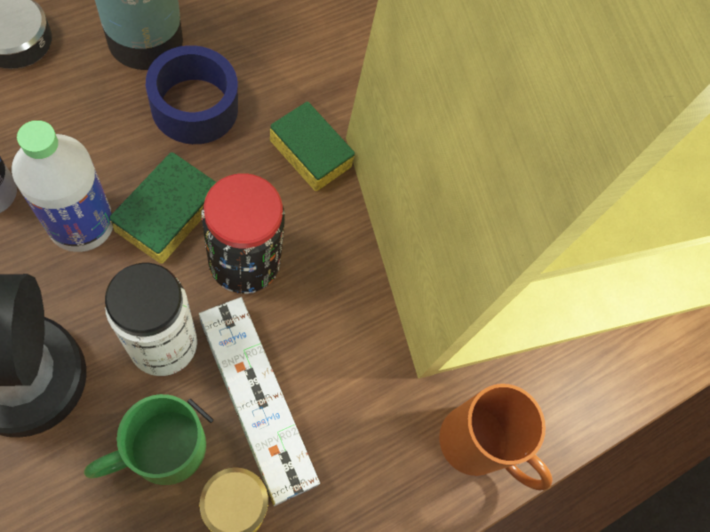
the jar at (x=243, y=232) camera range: 0.647 metres
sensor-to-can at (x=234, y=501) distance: 0.565 metres
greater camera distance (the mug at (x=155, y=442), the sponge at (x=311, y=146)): the sponge
